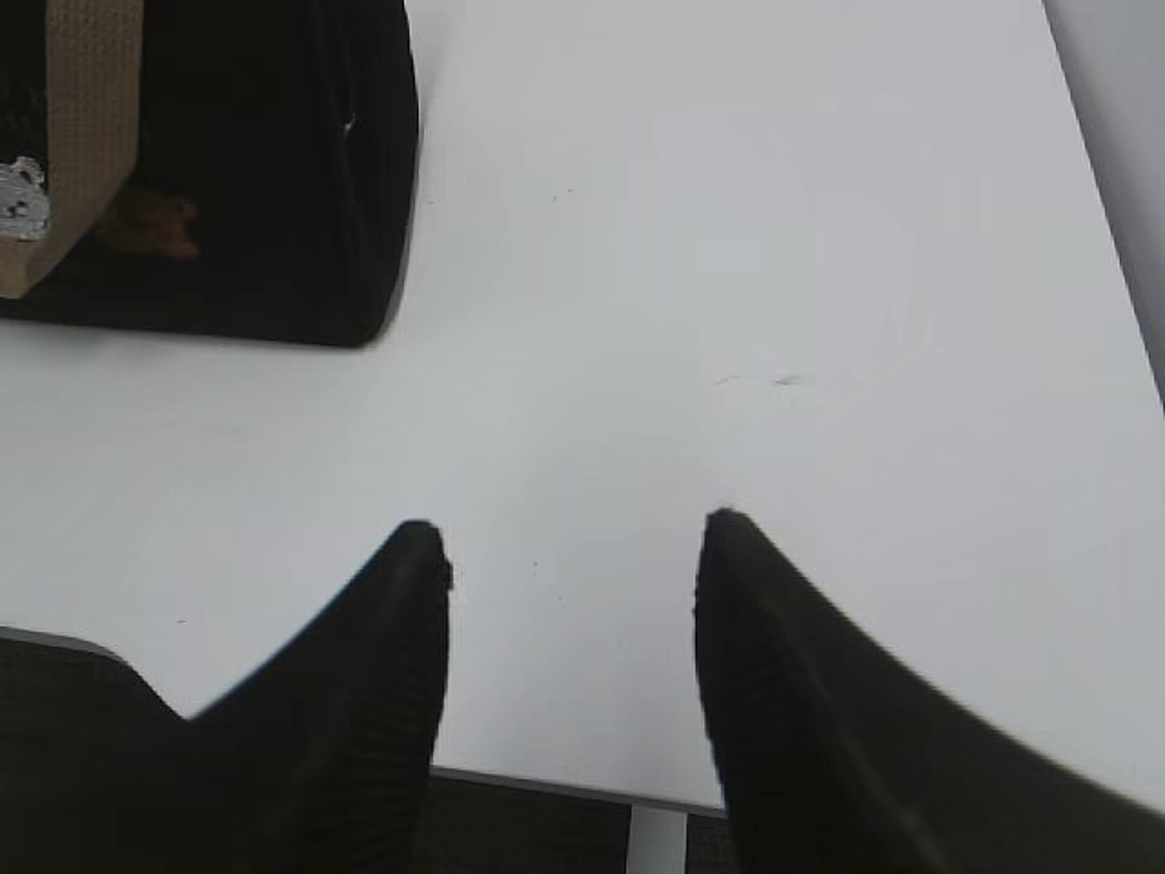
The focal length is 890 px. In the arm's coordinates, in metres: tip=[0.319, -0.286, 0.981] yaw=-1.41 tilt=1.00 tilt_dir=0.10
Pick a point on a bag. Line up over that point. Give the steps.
Bag: pixel (257, 164)
Spot straight below the gripper: (512, 821)
Error right in the image ≈ -0.096 m
Error up in the image ≈ 0.191 m
Image right, in the arm's axes = (cos(yaw), sin(yaw)) = (cos(-1.41), sin(-1.41)) = (0.160, -0.987)
Image up, in the arm's axes = (-sin(yaw), cos(yaw)) = (0.987, 0.160)
Move = error right * image right + error up * image up = -0.096 * (0.160, -0.987) + 0.191 * (0.987, 0.160) = (0.173, 0.125) m
Target = tip + move = (0.319, -0.286) + (0.173, 0.125) = (0.492, -0.161) m
Distance to move = sqrt(0.173^2 + 0.125^2) = 0.213 m
Lined up before the move (within 0.02 m)? 0.213 >= 0.02, so no
